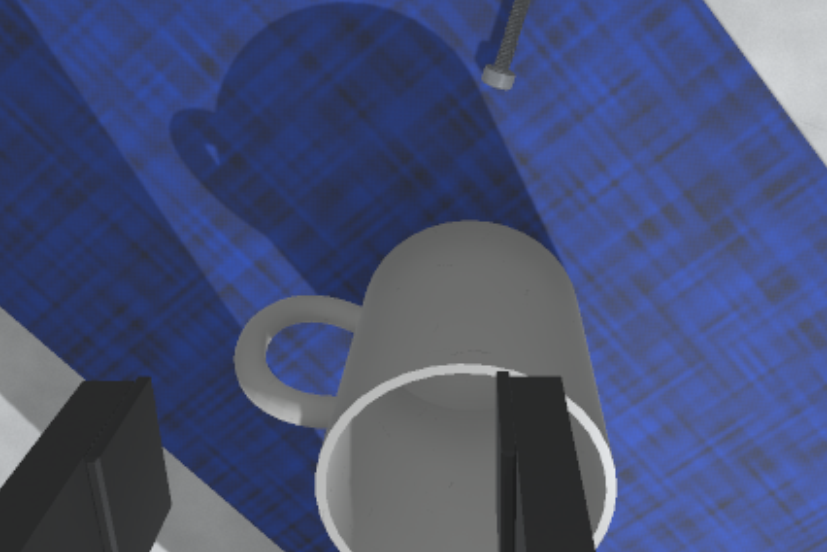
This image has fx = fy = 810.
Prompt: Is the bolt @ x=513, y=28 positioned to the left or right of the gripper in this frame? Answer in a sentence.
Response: With the gripper as reference, the bolt @ x=513, y=28 sits to the right.

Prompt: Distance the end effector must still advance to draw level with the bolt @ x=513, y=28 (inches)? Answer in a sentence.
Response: Projected onto the approach axis, the distance from the fingertips to the bolt @ x=513, y=28 comes to 7.3 in.

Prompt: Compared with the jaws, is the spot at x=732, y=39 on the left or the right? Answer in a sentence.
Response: Horizontally, the spot at x=732, y=39 is offset from the gripper to the right.

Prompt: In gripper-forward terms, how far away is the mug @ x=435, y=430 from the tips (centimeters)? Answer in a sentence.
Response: The mug @ x=435, y=430 lies ahead of the gripper tips, along the gripper axis, by 17.3 cm.

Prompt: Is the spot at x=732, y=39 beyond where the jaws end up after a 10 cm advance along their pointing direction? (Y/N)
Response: Y

